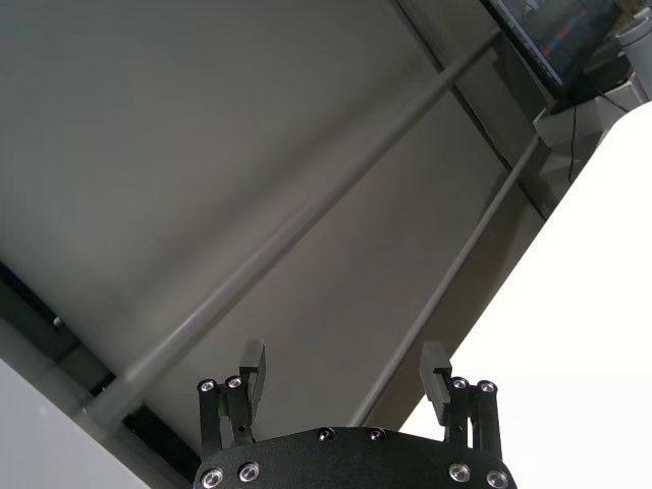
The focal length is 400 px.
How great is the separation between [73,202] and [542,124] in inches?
49.59

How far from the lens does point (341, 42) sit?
3.860 feet

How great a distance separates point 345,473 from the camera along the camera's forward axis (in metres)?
0.10

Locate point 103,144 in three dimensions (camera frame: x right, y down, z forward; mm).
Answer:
(-439, -200, 793)

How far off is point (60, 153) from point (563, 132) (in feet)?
4.20

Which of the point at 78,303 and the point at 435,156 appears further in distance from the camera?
the point at 435,156

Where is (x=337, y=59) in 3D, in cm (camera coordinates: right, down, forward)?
(4.4, -53.5, 115.4)

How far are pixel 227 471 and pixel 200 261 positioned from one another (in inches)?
30.86

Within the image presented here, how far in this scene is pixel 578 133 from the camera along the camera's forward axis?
113.1cm

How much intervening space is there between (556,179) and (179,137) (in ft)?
3.38

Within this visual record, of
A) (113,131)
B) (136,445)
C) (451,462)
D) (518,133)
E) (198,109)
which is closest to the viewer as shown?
(451,462)

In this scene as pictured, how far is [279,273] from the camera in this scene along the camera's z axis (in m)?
0.93

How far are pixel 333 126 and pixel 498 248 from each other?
0.74 meters

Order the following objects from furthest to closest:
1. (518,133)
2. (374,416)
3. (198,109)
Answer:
(518,133), (374,416), (198,109)

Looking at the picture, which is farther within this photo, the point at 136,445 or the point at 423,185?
the point at 423,185

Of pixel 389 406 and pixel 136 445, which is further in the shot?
pixel 389 406

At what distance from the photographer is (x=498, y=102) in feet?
5.01

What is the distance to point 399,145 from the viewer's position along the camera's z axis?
4.005 feet

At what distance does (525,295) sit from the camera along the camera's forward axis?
0.52m

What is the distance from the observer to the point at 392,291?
1099 millimetres

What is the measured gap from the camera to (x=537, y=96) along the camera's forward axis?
1296 millimetres

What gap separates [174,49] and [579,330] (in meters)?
0.94

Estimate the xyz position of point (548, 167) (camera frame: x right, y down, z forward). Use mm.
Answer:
(662, -224, 1162)
